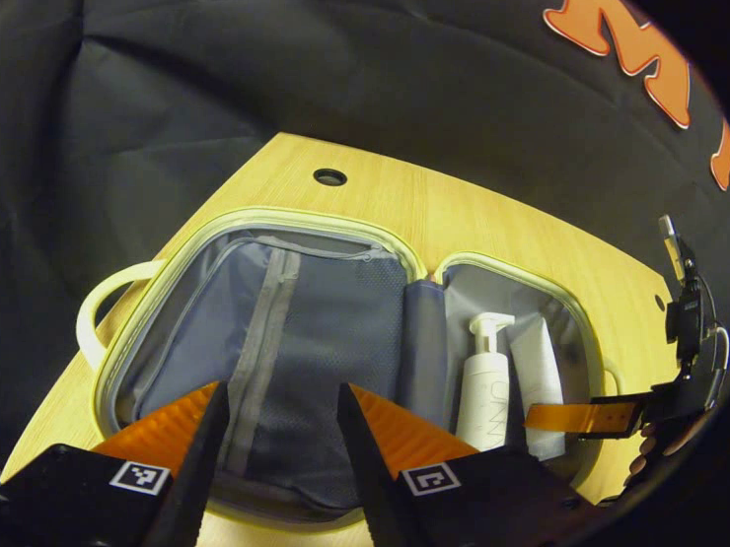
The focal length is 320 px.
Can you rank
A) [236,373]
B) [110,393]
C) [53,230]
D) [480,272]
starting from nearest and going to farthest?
[110,393]
[236,373]
[480,272]
[53,230]

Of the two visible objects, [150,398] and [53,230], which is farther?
[53,230]

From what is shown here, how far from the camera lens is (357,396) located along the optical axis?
13.5cm

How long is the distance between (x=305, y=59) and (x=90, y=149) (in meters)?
0.526

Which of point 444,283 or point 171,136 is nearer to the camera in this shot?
point 444,283

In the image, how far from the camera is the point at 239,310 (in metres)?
0.269

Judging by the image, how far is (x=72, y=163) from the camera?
1.424ft

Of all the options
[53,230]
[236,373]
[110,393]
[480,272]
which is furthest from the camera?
[53,230]

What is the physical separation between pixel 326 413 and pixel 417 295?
0.466 ft

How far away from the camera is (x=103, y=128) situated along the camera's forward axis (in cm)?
43.5

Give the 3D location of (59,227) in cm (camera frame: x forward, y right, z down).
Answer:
(47.6, -70.8, -12.4)

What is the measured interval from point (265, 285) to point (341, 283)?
0.076 m

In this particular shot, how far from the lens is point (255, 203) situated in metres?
0.421

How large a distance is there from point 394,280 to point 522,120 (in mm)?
409

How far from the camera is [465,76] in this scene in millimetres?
390

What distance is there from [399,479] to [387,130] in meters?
0.572

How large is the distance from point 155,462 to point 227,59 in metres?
0.611

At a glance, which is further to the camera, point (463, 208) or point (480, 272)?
point (463, 208)

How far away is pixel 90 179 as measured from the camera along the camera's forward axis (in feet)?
1.645

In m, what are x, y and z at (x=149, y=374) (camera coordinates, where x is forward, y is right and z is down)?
(0.193, -0.162, 0.094)

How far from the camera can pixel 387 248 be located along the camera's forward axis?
335mm

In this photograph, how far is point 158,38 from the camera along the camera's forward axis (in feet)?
1.050

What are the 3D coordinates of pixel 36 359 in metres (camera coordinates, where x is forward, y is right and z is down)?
(0.485, -0.882, 0.300)
